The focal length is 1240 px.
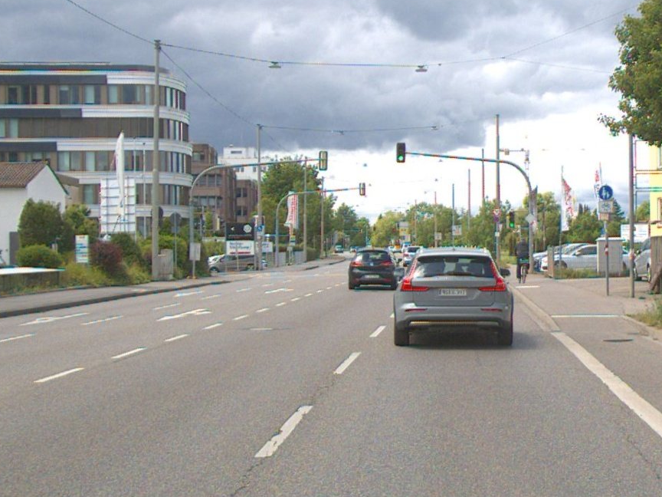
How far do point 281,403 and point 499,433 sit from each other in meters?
2.76

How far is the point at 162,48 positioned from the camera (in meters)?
56.7

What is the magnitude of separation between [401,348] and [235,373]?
13.1 feet

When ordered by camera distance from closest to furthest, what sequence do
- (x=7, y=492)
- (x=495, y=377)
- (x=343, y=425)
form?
(x=7, y=492) → (x=343, y=425) → (x=495, y=377)

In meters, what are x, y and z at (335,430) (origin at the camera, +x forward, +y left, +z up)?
(10.10, -0.05, -1.40)

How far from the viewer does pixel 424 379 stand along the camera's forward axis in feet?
46.5

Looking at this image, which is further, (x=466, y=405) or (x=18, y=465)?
(x=466, y=405)

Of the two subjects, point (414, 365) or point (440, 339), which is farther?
point (440, 339)

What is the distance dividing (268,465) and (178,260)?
55.3m

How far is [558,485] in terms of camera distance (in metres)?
7.82

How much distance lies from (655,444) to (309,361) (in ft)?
25.2

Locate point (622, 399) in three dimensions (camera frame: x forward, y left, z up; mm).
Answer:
(12049, -2884, -1431)

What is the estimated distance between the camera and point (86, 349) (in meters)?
18.9

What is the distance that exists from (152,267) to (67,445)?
160 feet

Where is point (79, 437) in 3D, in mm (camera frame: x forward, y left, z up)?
(9833, 1919, -1386)

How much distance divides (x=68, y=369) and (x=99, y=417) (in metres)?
4.58

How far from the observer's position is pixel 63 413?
11.3m

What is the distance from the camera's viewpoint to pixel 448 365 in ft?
51.5

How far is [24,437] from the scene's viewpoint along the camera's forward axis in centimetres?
990

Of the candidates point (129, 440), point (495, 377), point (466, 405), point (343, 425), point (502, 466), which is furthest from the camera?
point (495, 377)

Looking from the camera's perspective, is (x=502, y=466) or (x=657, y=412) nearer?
(x=502, y=466)

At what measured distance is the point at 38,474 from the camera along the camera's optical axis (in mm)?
8266

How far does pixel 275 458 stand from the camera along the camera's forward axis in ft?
28.8
